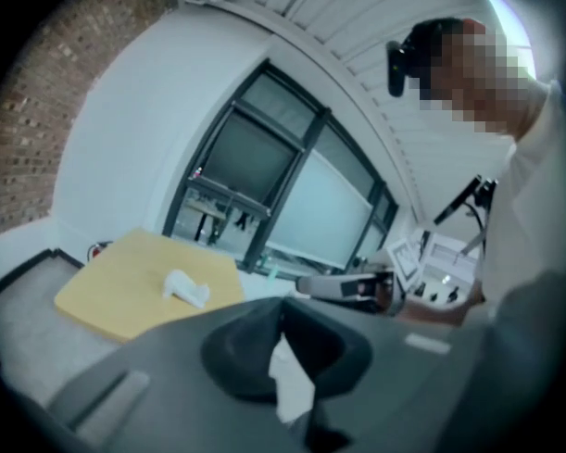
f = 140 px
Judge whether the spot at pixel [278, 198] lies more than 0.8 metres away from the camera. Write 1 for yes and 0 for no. 1
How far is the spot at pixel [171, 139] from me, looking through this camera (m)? 0.7 metres.
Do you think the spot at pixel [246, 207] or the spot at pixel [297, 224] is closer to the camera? The spot at pixel [246, 207].
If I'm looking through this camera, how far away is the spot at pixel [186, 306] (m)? 0.4 metres.
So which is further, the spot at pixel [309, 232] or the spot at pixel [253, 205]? The spot at pixel [309, 232].
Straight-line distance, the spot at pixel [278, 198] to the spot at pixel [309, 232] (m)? 0.7 metres.
